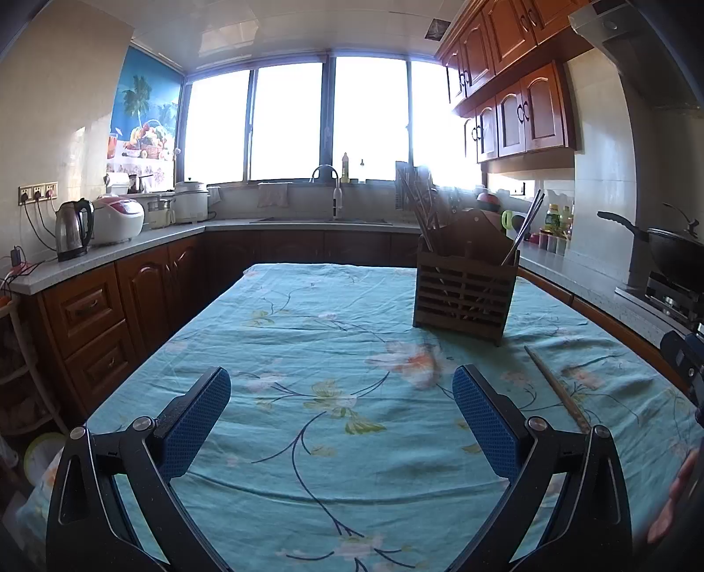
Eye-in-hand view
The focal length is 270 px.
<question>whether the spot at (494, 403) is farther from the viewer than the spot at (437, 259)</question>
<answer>No</answer>
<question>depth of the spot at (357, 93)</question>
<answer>178.7 centimeters</answer>
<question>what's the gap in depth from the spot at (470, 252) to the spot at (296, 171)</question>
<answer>168.1 centimeters</answer>
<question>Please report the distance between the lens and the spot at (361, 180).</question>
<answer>189.1 centimeters</answer>
